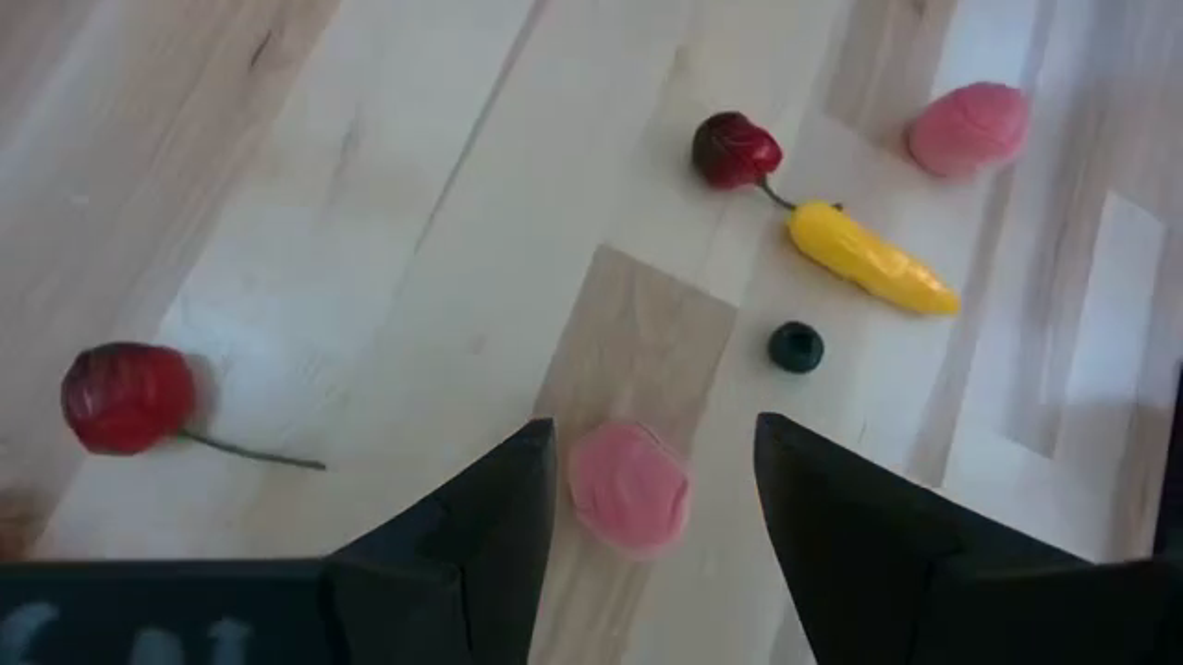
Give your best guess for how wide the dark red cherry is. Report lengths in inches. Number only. 1.0
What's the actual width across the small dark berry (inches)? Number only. 0.6
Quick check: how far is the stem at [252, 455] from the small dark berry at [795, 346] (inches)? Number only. 5.8
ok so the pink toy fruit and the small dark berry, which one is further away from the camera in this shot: small dark berry
